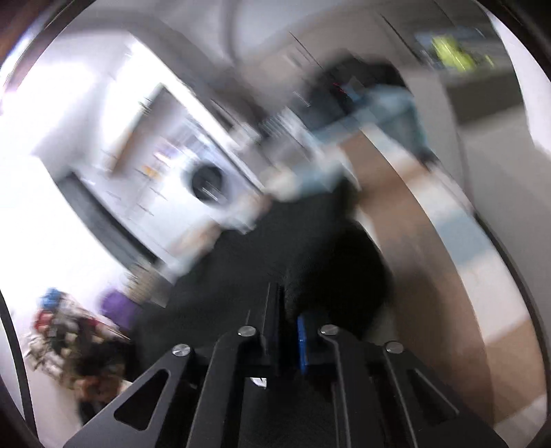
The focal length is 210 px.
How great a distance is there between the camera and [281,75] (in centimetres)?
202.1

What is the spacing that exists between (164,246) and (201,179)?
1.665m

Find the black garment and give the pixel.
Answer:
(310, 248)

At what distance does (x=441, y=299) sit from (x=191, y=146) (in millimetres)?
2736

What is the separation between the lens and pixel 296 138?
155.1 centimetres

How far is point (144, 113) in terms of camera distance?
2188mm

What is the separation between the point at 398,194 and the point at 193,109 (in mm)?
2494

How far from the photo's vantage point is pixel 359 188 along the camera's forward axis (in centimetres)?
30.1

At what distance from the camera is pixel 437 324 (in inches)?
4.50

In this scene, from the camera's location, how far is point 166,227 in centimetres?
299.5

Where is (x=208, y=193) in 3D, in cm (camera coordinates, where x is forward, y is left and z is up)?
(238.4, 88.8, 50.5)

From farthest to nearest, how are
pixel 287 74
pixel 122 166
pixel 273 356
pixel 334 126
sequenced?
pixel 122 166 > pixel 287 74 > pixel 334 126 > pixel 273 356

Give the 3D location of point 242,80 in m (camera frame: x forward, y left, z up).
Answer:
(2.109, 0.511, 1.980)

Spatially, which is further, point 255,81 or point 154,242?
point 154,242

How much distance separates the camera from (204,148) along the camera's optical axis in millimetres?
2244

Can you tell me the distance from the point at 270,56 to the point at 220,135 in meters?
1.218

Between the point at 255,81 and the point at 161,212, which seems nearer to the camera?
the point at 255,81

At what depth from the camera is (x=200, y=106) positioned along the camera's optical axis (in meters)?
1.911
